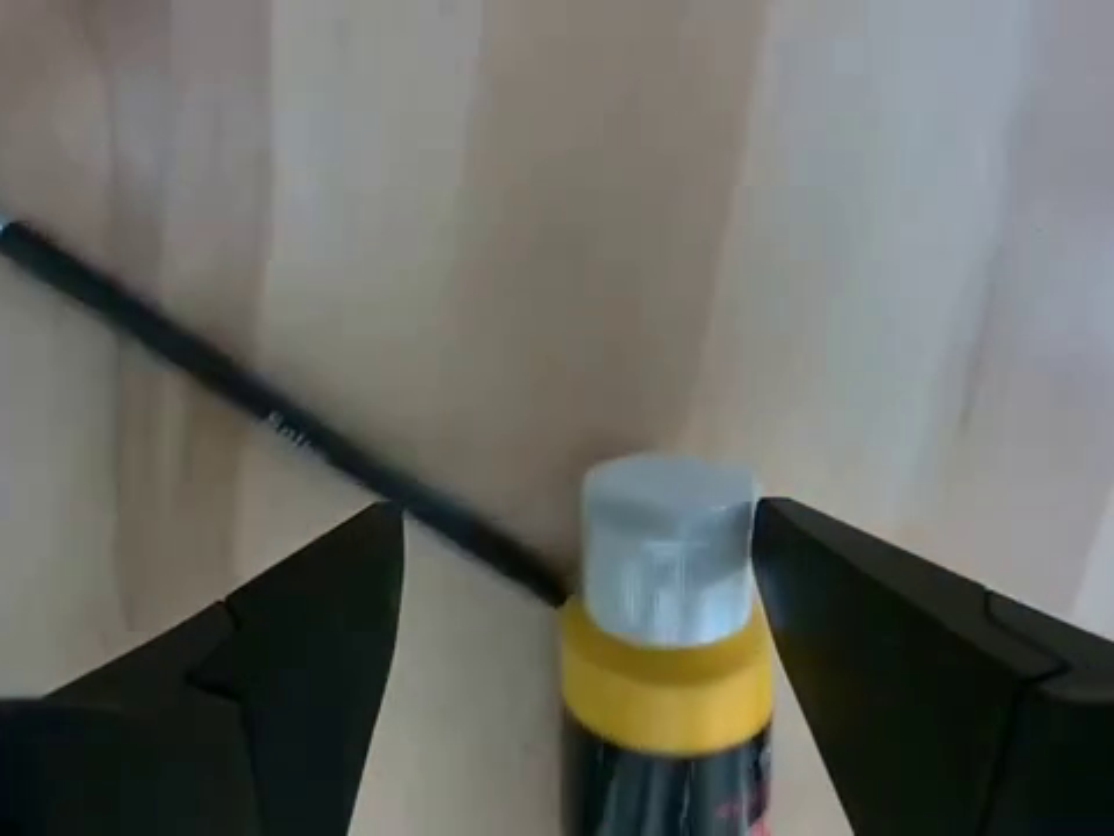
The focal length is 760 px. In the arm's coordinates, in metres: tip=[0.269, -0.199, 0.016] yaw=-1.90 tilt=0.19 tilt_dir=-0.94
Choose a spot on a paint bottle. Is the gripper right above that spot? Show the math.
Paint bottle: pixel (664, 628)
Where the gripper would land: (587, 520)
Offset right in the picture ≈ 0.011 m
Offset up in the picture ≈ -0.015 m
Picture right, in the arm's axes = (cos(yaw), sin(yaw)) = (cos(-1.90), sin(-1.90)) = (-0.323, -0.946)
Picture up, in the arm's axes = (-sin(yaw), cos(yaw)) = (0.946, -0.323)
Move = offset right × picture right + offset up × picture up = 0.011 × (-0.323, -0.946) + (-0.015) × (0.946, -0.323) = (-0.018, -0.006) m
Goal = tip + move = (0.269, -0.199) + (-0.018, -0.006) = (0.251, -0.205) m
Distance to move = √((-0.018)² + (-0.006)²) = 0.019 m
Lined up (within 0.02 m)? 0.019 < 0.02, so yes
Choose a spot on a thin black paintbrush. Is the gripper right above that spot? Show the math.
Thin black paintbrush: pixel (228, 382)
Where the gripper would land: (587, 520)
Offset right in the picture ≈ -0.055 m
Offset up in the picture ≈ 0.020 m
Picture right, in the arm's axes = (cos(yaw), sin(yaw)) = (cos(-1.90), sin(-1.90)) = (-0.323, -0.946)
Picture up, in the arm's axes = (-sin(yaw), cos(yaw)) = (0.946, -0.323)
Move = offset right × picture right + offset up × picture up = -0.055 × (-0.323, -0.946) + 0.020 × (0.946, -0.323) = (0.037, 0.046) m
Goal = tip + move = (0.269, -0.199) + (0.037, 0.046) = (0.306, -0.153) m
Distance to move = √(0.037² + 0.046²) = 0.059 m
Lined up (within 0.02 m)? 0.059 ≥ 0.02, so no
